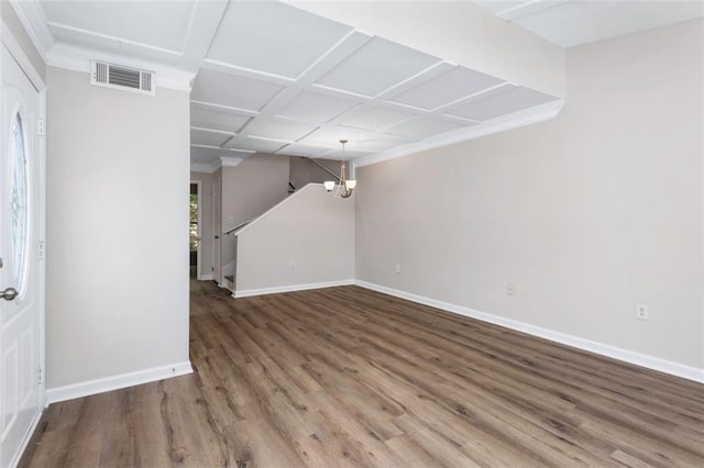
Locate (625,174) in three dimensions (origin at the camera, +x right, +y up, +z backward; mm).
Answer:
(2584, 567, -3271)

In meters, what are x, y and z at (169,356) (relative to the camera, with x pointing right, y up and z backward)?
(-1.52, -1.03, -2.89)

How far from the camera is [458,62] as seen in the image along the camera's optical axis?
2.78 meters

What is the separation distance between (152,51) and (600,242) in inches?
169

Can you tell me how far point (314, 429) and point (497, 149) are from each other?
3.82 metres

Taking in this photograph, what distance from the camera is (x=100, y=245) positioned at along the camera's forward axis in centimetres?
263

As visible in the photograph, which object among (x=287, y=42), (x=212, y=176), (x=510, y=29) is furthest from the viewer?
(x=212, y=176)

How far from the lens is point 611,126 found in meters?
3.37

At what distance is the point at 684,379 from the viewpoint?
288 centimetres

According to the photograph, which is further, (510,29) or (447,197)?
(447,197)

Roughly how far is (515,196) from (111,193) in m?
4.14

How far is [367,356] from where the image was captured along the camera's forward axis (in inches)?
133

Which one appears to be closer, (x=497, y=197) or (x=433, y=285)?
(x=497, y=197)

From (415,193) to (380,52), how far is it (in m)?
3.26

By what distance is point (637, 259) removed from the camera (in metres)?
3.21

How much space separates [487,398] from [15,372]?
2930 millimetres

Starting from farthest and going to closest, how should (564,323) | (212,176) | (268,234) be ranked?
(212,176)
(268,234)
(564,323)

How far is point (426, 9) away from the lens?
259cm

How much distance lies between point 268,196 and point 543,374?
20.1 feet

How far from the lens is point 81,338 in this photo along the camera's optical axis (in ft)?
8.39

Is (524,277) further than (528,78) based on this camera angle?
Yes

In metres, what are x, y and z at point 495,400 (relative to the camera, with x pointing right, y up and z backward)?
(1.05, -1.22, -2.52)

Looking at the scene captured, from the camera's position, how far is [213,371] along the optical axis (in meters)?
2.99
